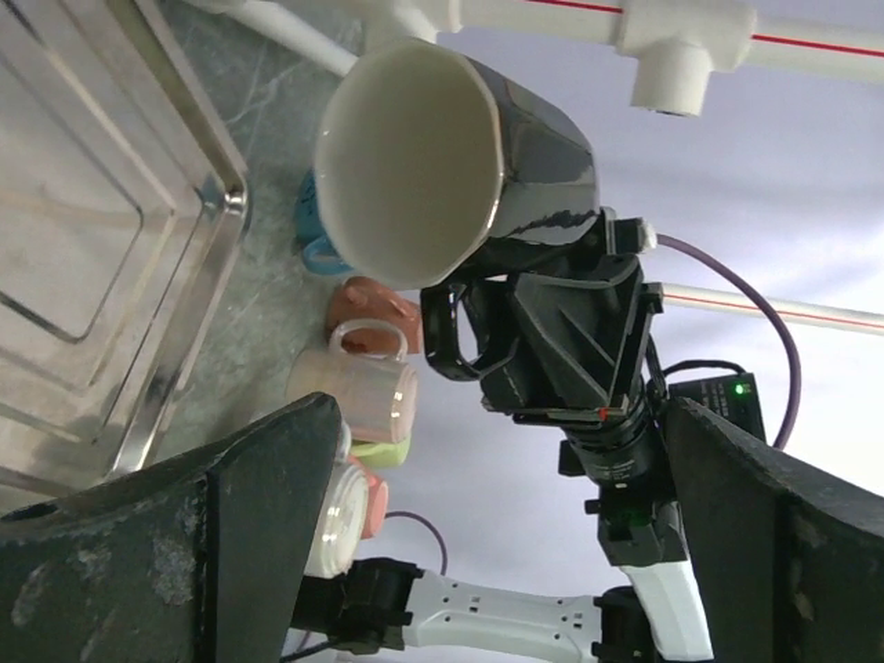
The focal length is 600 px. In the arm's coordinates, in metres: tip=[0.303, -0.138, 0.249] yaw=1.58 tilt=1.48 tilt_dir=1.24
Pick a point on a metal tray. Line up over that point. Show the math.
Metal tray: at (95, 196)
Where the gripper would land: left of the image
Gap right in the image ≈ 0.115 m
Gap up in the image ≈ -0.123 m
Image right, in the arm's axes = (cos(yaw), sin(yaw)) = (cos(1.58), sin(1.58)) = (-0.009, 1.000)
Image up, in the arm's axes = (-sin(yaw), cos(yaw)) = (-1.000, -0.009)
Move = gap right · image right + gap up · image up = 0.115 · (-0.009, 1.000) + (-0.123) · (-1.000, -0.009) = (0.122, 0.116) m
Target = tip + move = (0.303, -0.138) + (0.122, 0.116) = (0.425, -0.022) m
Length of the move = √(0.122² + 0.116²) = 0.168 m
Lined up before moving (within 0.02 m)? 0.168 ≥ 0.02, so no
